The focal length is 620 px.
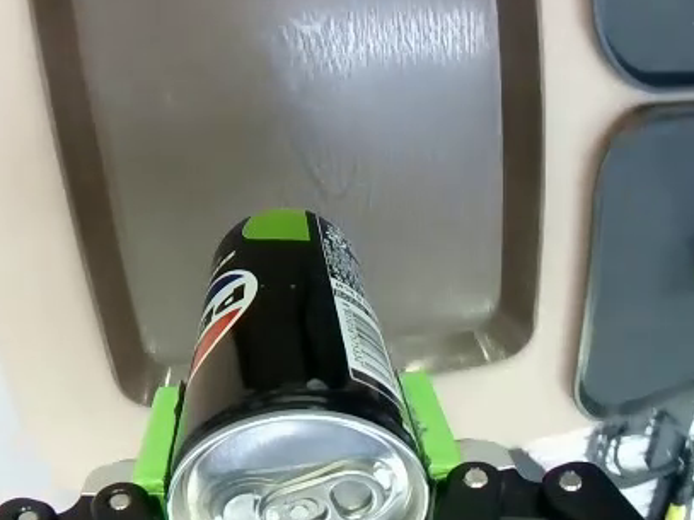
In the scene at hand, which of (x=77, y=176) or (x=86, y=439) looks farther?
(x=86, y=439)

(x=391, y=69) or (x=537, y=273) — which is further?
(x=537, y=273)

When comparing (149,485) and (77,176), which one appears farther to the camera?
(77,176)

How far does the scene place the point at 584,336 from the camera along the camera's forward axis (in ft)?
1.478

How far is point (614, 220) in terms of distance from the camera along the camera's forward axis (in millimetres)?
419

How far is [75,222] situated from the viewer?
0.334m

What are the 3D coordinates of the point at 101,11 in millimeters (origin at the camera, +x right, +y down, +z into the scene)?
(-137, -142, 311)

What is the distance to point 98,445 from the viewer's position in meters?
0.439

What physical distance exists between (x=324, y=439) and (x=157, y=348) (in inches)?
12.74

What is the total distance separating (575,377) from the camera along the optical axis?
1.518 ft

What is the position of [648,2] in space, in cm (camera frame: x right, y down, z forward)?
(20.8, -16.7, 35.8)

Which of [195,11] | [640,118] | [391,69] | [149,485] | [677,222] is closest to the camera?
[149,485]

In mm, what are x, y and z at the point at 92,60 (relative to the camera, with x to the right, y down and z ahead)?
(-145, -115, 322)

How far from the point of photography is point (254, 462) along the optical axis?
10.8cm

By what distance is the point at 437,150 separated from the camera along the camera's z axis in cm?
37.8

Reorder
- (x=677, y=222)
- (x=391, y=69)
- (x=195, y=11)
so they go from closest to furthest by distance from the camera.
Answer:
(x=195, y=11), (x=391, y=69), (x=677, y=222)

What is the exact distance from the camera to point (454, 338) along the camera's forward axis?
0.432m

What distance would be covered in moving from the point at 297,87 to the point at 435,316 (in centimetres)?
18.3

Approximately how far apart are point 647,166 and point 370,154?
0.673 feet

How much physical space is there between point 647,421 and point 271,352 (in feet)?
2.399

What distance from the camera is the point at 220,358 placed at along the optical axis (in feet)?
0.421

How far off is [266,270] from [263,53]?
0.217 meters

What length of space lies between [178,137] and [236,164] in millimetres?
38
